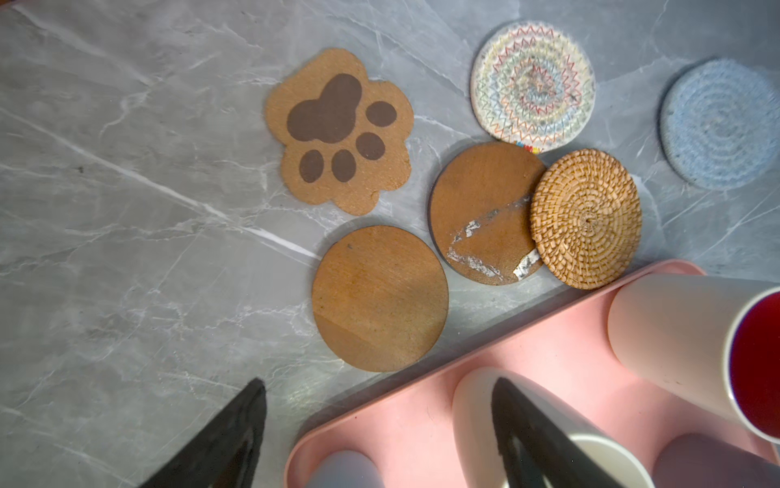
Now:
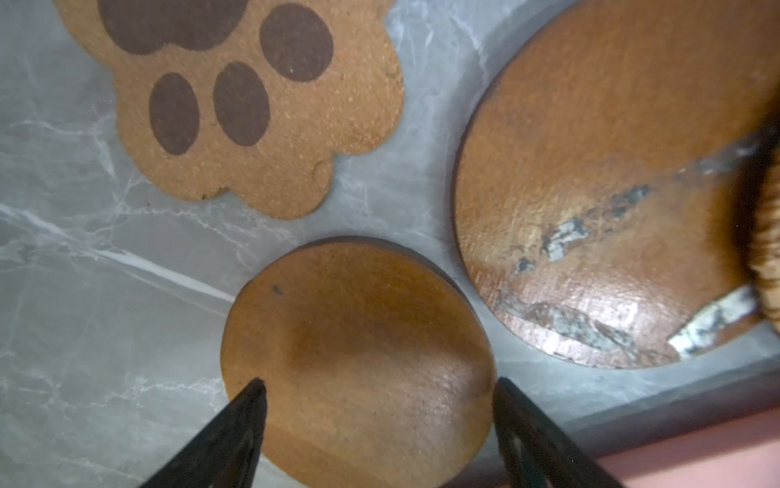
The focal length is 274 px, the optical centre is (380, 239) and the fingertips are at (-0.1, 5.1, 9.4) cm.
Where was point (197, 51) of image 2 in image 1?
[328, 143]
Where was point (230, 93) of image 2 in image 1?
[339, 160]
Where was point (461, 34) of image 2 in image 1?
[432, 150]
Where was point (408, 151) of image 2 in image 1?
[410, 191]
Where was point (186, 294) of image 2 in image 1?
[291, 253]
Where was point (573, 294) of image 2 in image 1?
[476, 251]
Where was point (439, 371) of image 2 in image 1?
[423, 289]
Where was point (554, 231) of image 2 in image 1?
[467, 224]
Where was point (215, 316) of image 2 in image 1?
[303, 266]
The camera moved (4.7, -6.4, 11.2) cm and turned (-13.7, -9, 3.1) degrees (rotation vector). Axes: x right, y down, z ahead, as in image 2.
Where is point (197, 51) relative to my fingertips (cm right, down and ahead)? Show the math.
In image 1: (328, 143)
Lens distortion: small
With the camera's turn undone = (328, 143) rotated by (13.7, 9, -3.1) degrees = (361, 66)
Disparity in x = 361 - 197 = 164 px
Pixels from centre = 361 - 380 = -19 px
Depth = (focal length · move right - pixels from centre · move ahead) / disparity = (274 · 4.7 - (-19) · 11.2) / 164 = (1287.8 - (-212.8)) / 164 = 1500.6 / 164 = 9.1 cm
Right of the camera ≈ -6.1 cm
Down from the camera ≈ -5.9 cm
Offset = (right, down, depth) - fingertips = (-6.1, -5.9, 9.1) - (-0.1, 5.1, 9.4) = (-6.0, -11.0, -0.3) cm
If I closed now, would that point be between the fingertips? no
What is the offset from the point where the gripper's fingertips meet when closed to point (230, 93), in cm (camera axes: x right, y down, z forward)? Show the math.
In image 1: (339, 160)
Lens distortion: small
With the camera's turn undone = (339, 160) rotated by (13.7, 9, -3.1) degrees = (374, 85)
Disparity in x = 374 - 230 = 144 px
Pixels from centre = 374 - 380 = -6 px
Depth = (focal length · move right - pixels from centre · move ahead) / disparity = (274 · 4.7 - (-6) · 11.2) / 144 = (1287.8 - (-67.2)) / 144 = 1355 / 144 = 9.4 cm
Right of the camera ≈ -5.2 cm
Down from the camera ≈ -4.7 cm
Offset = (right, down, depth) - fingertips = (-5.2, -4.7, 9.4) - (-0.1, 5.1, 9.4) = (-5.1, -9.8, 0.0) cm
If I closed now, would that point be between the fingertips? no
